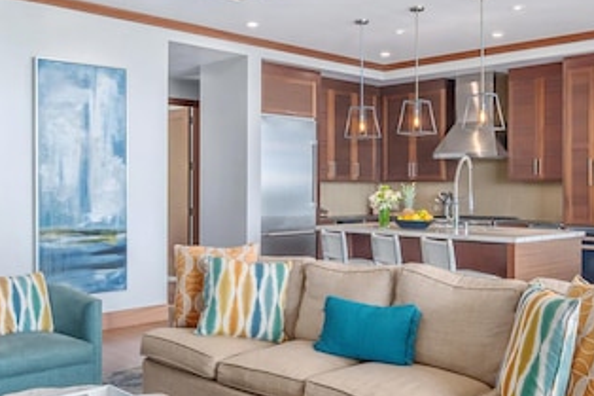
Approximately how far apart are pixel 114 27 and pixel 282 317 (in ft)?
12.1

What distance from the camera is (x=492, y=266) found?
5.40 m

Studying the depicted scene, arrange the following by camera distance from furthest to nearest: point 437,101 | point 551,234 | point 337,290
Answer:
point 437,101 > point 551,234 > point 337,290

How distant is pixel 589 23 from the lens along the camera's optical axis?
259 inches

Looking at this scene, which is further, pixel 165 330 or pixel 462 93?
pixel 462 93

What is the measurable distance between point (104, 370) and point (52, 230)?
1.51 meters

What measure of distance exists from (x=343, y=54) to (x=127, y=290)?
3.72m

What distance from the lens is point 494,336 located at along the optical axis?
9.65ft

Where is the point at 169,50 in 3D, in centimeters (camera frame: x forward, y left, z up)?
(713, 128, 148)

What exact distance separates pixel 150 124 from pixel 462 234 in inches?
119

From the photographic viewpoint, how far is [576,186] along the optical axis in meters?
7.26

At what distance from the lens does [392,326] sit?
3.18m

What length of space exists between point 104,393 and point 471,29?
529 centimetres

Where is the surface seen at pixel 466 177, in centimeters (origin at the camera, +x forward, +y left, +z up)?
(883, -216, 26)

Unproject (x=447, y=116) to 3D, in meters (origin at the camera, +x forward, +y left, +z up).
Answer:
(8.78, -1.90, 1.02)

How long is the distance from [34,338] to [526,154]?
18.8 feet

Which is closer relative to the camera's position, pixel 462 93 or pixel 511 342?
pixel 511 342

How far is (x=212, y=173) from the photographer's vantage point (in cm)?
786

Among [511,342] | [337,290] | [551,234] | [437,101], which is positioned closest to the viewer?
[511,342]

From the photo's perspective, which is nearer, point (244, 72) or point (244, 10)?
point (244, 10)

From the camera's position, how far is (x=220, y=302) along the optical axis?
3756mm

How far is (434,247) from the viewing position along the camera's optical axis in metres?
5.34

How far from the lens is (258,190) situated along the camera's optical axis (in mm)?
7549
